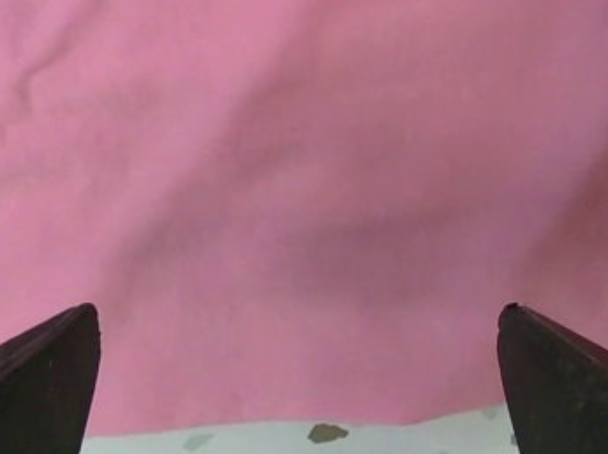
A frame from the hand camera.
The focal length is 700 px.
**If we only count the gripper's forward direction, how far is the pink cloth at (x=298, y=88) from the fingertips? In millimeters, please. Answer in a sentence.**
The axial distance from the jaws to the pink cloth at (x=298, y=88) is 83mm.

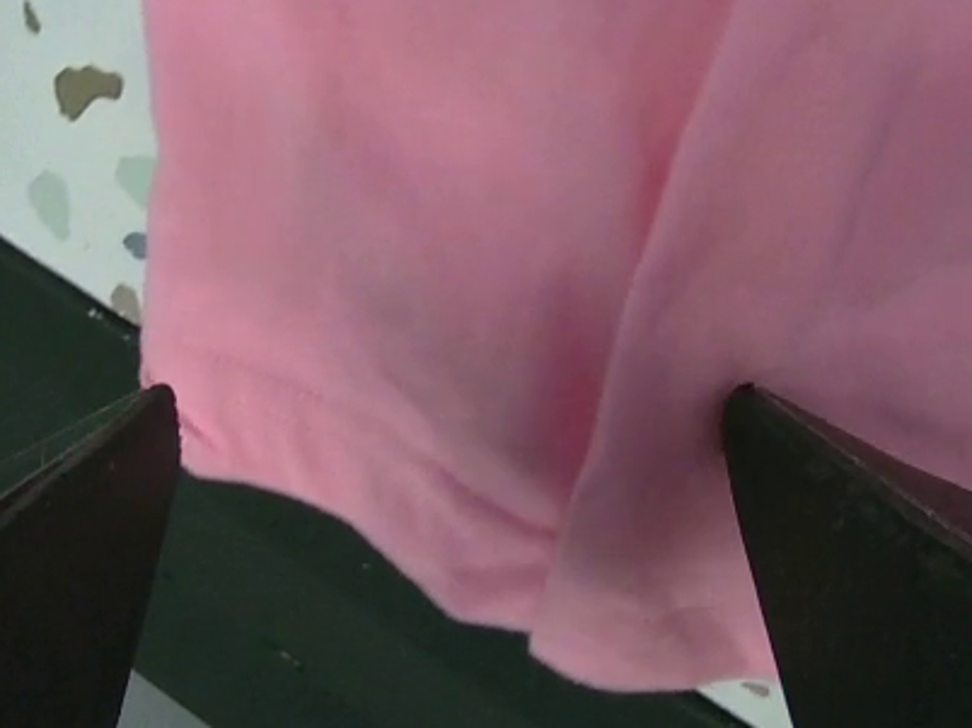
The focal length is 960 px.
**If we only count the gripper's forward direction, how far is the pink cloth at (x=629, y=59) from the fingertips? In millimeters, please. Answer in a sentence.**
The axial distance from the jaws to the pink cloth at (x=629, y=59) is 31mm.

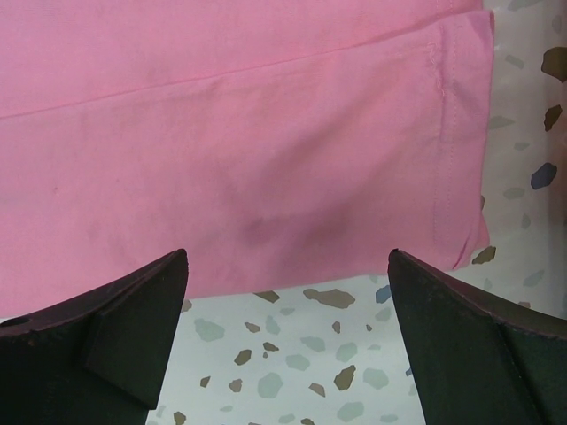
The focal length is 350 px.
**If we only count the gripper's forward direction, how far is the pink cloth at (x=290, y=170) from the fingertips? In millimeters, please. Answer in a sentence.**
The axial distance from the jaws to the pink cloth at (x=290, y=170) is 60mm.

